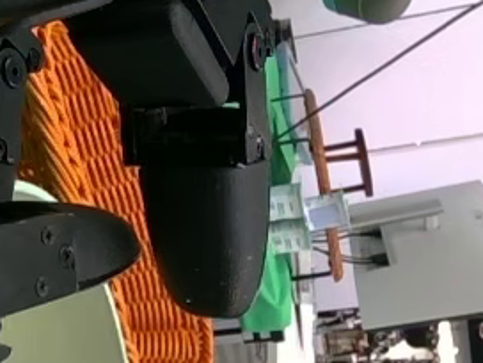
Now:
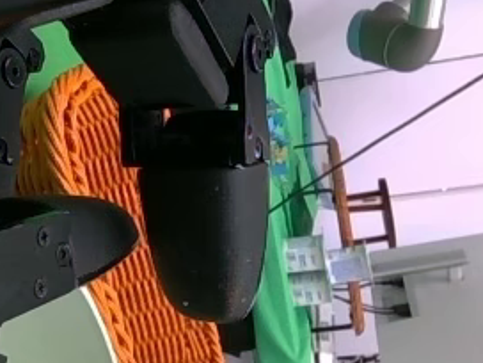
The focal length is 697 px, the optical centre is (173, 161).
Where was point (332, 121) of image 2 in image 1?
[309, 76]
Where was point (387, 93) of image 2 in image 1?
[362, 44]
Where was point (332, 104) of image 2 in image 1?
[309, 59]
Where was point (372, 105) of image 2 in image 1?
[347, 57]
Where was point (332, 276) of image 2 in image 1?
[311, 224]
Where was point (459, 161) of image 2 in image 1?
[434, 114]
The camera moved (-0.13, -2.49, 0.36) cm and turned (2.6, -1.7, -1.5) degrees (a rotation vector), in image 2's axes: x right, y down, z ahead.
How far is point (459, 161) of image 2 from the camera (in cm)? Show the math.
In image 1: (434, 114)
Lens distortion: small
With the camera's turn undone = (434, 114) rotated by (-2.6, 1.7, 1.5) degrees = (458, 153)
Shift in y = 153 - 161 = -8 px, too small to triangulate
Depth: about 201.9 cm
